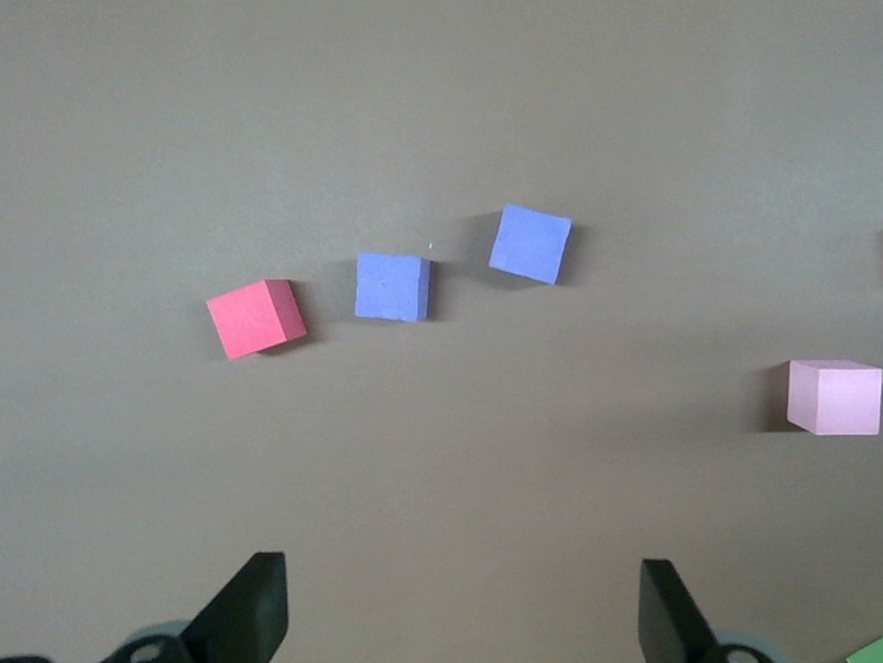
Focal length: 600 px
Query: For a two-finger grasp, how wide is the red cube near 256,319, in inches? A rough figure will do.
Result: 3 inches
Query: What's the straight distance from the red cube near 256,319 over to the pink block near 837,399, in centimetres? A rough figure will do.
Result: 54 centimetres
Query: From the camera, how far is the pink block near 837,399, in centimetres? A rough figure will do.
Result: 55 centimetres
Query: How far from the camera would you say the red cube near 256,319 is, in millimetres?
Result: 557 millimetres
